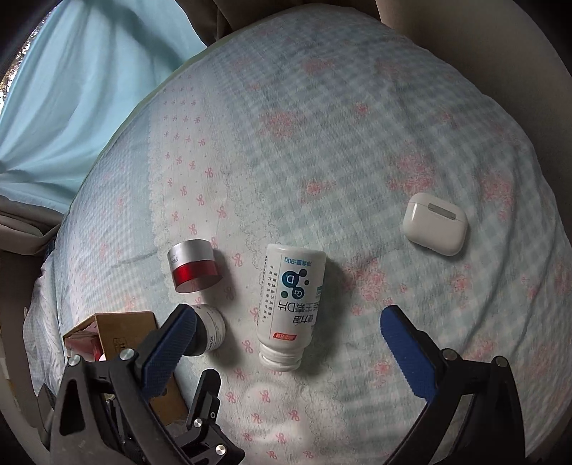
measured depth of the surface at (x=184, y=84): 13.4 inches
camera range to the surface at (x=124, y=144): 15.6 inches
deeper of the surface at (x=248, y=154) and the surface at (x=340, y=359): The surface at (x=248, y=154)
the surface at (x=263, y=199) camera range: 8.9 inches
